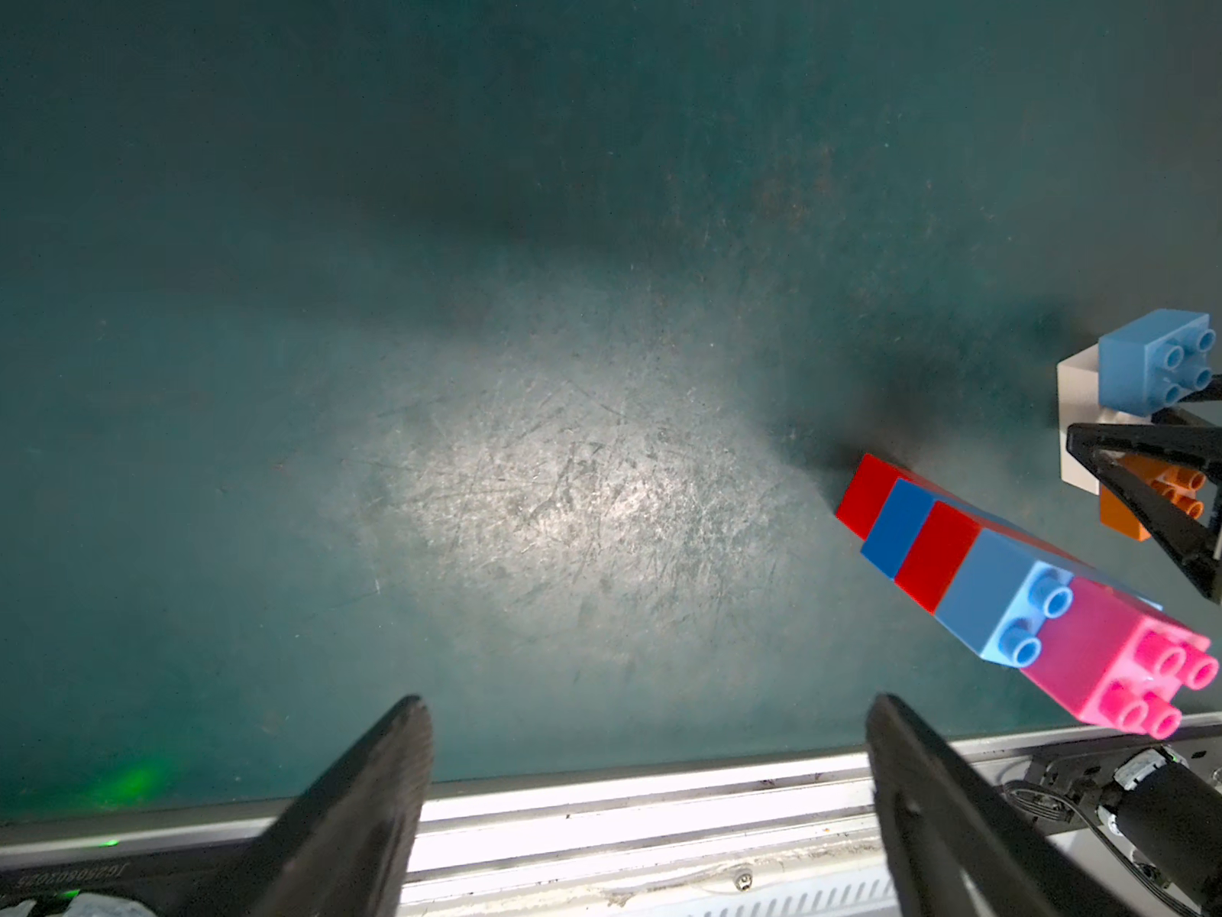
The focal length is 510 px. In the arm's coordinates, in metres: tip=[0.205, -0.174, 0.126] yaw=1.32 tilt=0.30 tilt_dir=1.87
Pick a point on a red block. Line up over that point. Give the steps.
Red block: at (861, 507)
Going straight down, the gripper lands at: (575, 491)
Error right in the image ≈ 0.119 m
Error up in the image ≈ -0.014 m
Image right, in the arm's axes = (cos(yaw), sin(yaw)) = (cos(1.32), sin(1.32)) = (0.248, 0.969)
Image up, in the arm's axes = (-sin(yaw), cos(yaw)) = (-0.969, 0.248)
Move = error right × image right + error up × image up = 0.119 × (0.248, 0.969) + (-0.014) × (-0.969, 0.248) = (0.043, 0.112) m
Target = tip + move = (0.205, -0.174) + (0.043, 0.112) = (0.248, -0.062) m
Length of the move = √(0.043² + 0.112²) = 0.120 m
Already lined up (within 0.02 m)? 0.120 ≥ 0.02, so no
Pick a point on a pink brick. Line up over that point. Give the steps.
Pink brick: at (1120, 657)
Going straight down, the gripper lands at: (575, 491)
Error right in the image ≈ 0.128 m
Error up in the image ≈ -0.013 m
Image right, in the arm's axes = (cos(yaw), sin(yaw)) = (cos(1.32), sin(1.32)) = (0.248, 0.969)
Image up, in the arm's axes = (-sin(yaw), cos(yaw)) = (-0.969, 0.248)
Move = error right × image right + error up × image up = 0.128 × (0.248, 0.969) + (-0.013) × (-0.969, 0.248) = (0.044, 0.121) m
Target = tip + move = (0.205, -0.174) + (0.044, 0.121) = (0.249, -0.053) m
Length of the move = √(0.044² + 0.121²) = 0.129 m
Already lined up (within 0.02 m)? 0.129 ≥ 0.02, so no
